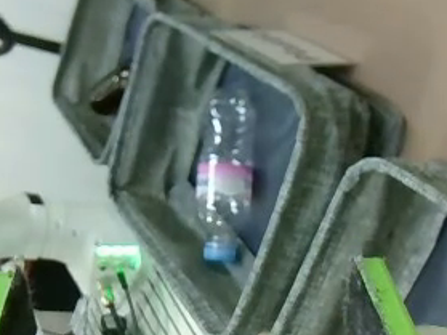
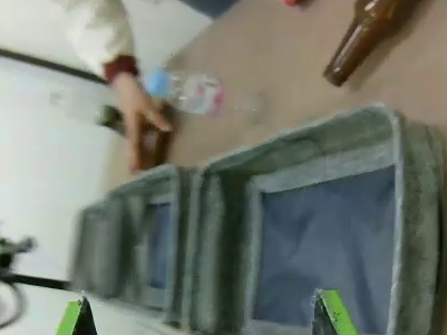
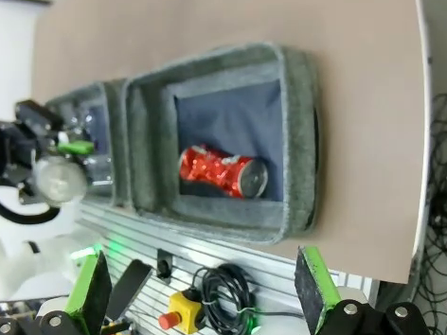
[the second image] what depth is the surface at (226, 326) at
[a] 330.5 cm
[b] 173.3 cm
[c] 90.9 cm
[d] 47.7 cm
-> [d]
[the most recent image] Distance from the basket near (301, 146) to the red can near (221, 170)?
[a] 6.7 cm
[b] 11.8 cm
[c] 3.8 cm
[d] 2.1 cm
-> [b]
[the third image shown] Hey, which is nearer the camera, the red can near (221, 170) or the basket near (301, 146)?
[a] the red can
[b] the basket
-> [b]
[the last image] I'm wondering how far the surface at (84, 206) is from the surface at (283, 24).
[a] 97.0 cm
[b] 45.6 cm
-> [a]
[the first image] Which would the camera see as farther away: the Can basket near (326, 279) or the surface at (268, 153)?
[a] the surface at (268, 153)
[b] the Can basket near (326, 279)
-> [a]
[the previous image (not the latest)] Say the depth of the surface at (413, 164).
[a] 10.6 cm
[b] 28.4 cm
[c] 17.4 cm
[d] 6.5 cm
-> [b]
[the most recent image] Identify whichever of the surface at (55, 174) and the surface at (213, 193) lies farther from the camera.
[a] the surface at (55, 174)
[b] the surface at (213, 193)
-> [b]
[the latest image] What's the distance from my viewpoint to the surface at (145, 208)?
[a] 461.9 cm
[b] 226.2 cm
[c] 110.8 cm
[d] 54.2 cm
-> [d]
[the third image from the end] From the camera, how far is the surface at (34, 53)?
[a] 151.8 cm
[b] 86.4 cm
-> [a]
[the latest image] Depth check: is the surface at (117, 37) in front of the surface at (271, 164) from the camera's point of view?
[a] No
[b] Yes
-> [a]
